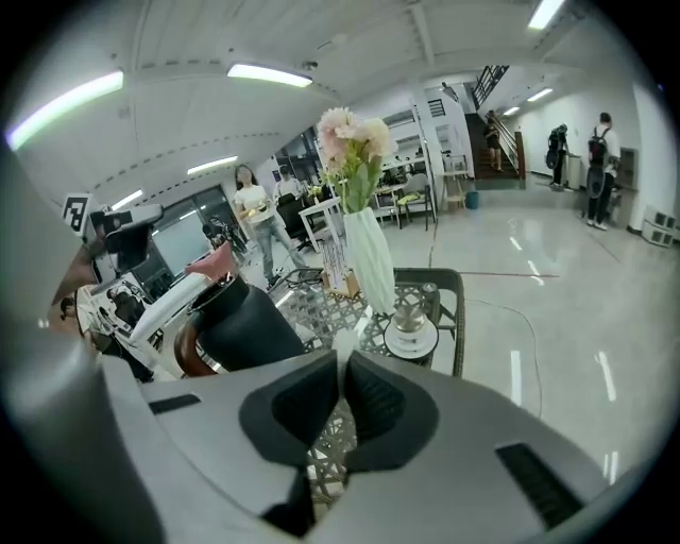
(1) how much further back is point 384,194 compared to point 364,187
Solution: Approximately 90.6 in.
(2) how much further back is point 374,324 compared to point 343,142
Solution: Approximately 5.5 in.
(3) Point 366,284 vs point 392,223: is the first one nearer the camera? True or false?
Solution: True.
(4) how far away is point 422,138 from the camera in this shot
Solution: Approximately 74.6 in.
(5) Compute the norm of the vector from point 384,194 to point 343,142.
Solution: Approximately 105.5 in.
